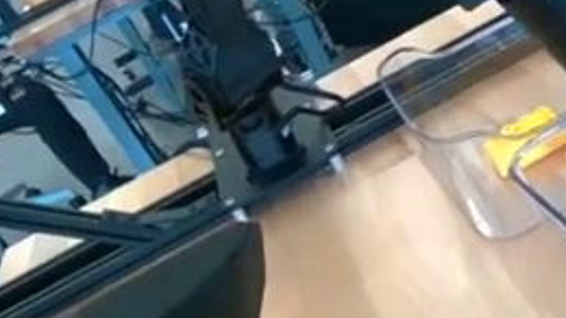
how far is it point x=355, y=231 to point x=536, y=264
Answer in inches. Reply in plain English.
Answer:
The estimated distance from point x=536, y=264 to point x=355, y=231 is 6.6 inches.
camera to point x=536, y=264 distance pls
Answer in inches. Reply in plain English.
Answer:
The camera sees point x=536, y=264 at a depth of 18.1 inches.
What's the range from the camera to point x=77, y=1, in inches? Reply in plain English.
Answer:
The estimated depth of point x=77, y=1 from the camera is 72.0 inches.
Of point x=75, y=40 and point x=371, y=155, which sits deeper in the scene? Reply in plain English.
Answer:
Out of point x=75, y=40 and point x=371, y=155, the one further from the camera is point x=75, y=40.
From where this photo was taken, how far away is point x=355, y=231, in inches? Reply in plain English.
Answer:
The range from the camera to point x=355, y=231 is 23.1 inches.
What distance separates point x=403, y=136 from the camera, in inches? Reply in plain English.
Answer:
In this image, the depth of point x=403, y=136 is roughly 26.2 inches.
